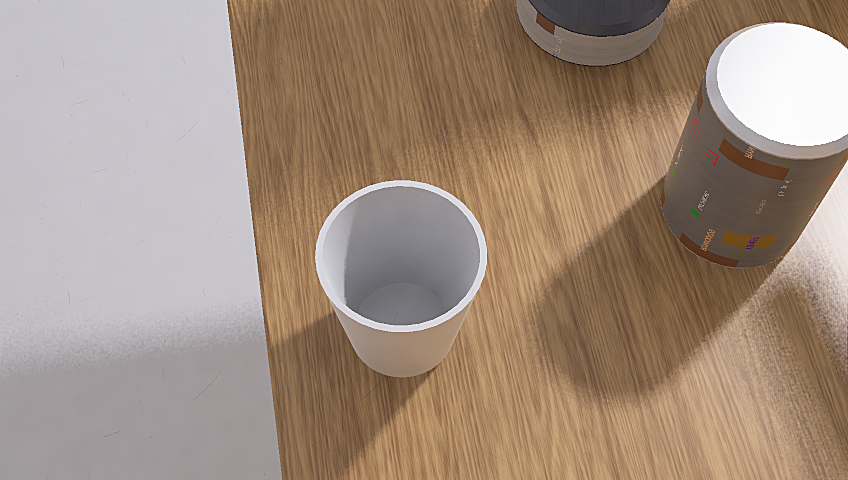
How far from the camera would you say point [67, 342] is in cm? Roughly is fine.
Approximately 130 cm
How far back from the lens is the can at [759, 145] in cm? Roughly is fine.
Approximately 48 cm
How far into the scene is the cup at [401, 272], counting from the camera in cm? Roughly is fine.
Approximately 56 cm
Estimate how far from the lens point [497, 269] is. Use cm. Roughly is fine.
Approximately 57 cm
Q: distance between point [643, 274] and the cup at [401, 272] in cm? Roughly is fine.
Approximately 12 cm
